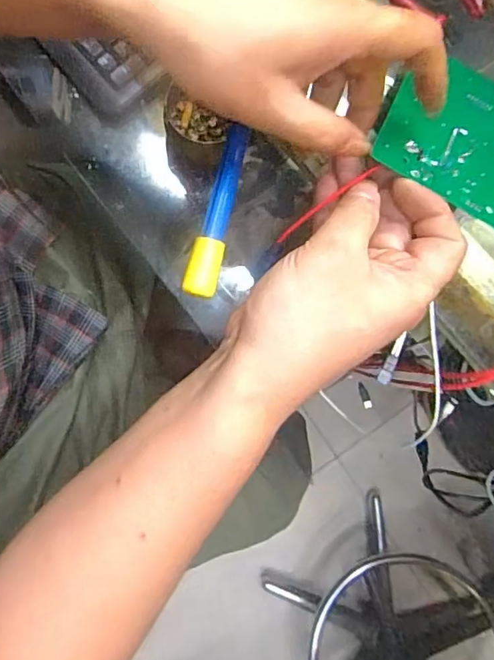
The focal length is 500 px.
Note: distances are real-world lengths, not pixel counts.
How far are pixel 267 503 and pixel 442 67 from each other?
0.438 metres

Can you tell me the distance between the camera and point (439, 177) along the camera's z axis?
0.290 m

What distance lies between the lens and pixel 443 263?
10.70 inches

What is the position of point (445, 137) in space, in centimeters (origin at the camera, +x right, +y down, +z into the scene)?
(11.4, -11.6, 30.1)

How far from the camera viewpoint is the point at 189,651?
1136 millimetres

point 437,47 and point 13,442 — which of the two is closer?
point 437,47

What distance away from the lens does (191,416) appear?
0.269 meters

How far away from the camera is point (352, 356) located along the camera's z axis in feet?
0.854

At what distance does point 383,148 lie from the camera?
0.284 metres

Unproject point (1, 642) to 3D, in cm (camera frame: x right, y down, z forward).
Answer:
(-12.7, 15.6, 27.0)

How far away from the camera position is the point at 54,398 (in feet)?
1.515

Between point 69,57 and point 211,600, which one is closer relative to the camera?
point 69,57

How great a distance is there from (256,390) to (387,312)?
74 mm

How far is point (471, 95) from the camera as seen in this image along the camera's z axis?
323 mm

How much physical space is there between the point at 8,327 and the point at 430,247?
11.71 inches

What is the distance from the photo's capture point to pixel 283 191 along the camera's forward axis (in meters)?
0.447

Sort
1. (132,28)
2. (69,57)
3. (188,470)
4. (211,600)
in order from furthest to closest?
(211,600) > (69,57) > (188,470) > (132,28)

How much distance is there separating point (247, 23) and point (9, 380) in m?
0.297

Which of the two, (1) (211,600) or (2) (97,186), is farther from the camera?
(1) (211,600)

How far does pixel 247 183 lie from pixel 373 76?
186mm

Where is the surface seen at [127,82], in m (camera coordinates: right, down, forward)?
(-0.109, -0.227, 0.419)

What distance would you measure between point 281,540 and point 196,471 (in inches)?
38.83

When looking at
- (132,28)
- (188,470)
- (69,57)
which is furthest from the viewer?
(69,57)
